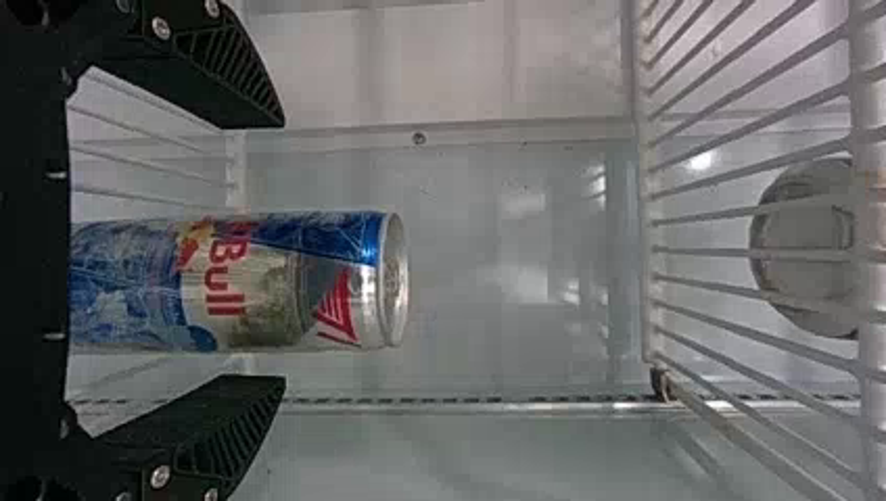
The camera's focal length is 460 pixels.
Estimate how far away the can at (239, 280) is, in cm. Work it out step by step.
True size ~ 4.7 cm
Opposite edges: (238, 215), (241, 346)
Size in the image = sqrt((241 - 238)**2 + (346 - 215)**2) = 131 px
Distance = focal length * true size / size in the image = 460 * 4.7 / 131 = 16.5 cm
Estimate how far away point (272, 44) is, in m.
0.318
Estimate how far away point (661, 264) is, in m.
0.284
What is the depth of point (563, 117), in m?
0.306
